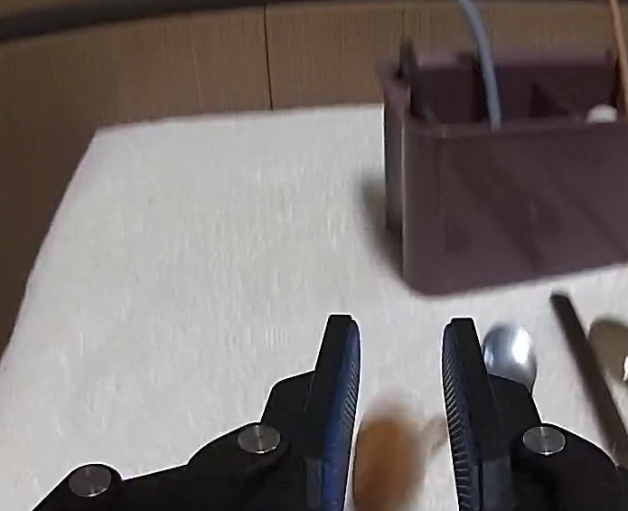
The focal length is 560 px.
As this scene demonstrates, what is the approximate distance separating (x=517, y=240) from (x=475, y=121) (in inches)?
3.02

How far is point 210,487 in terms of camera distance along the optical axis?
7.0 cm

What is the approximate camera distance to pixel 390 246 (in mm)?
334

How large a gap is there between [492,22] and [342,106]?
0.15m

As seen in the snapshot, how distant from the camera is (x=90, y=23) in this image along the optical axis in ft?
1.42

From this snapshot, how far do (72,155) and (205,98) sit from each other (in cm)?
15.0

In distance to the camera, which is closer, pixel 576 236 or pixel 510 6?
pixel 576 236

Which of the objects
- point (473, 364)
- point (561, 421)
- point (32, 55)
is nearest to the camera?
point (473, 364)

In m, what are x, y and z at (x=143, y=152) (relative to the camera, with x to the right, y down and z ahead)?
(-0.142, -0.081, 0.437)

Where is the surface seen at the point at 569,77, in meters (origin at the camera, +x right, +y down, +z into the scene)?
(0.152, -0.105, 0.295)

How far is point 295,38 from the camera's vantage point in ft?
1.47

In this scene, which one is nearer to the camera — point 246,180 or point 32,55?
point 246,180

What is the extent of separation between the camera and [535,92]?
0.966 feet

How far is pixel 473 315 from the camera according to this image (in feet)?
0.94

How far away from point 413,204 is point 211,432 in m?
0.14

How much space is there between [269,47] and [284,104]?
55 mm

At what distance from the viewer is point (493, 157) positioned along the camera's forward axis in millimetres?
240

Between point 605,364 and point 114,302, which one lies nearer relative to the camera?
point 605,364

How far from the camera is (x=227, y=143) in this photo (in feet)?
1.44

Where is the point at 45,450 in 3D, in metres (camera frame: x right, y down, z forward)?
(-0.131, 0.096, 0.234)

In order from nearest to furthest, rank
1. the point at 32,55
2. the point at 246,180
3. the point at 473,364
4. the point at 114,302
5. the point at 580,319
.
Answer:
the point at 473,364 < the point at 580,319 < the point at 114,302 < the point at 246,180 < the point at 32,55

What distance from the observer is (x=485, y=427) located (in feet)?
0.26

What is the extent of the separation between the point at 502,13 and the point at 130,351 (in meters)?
0.40
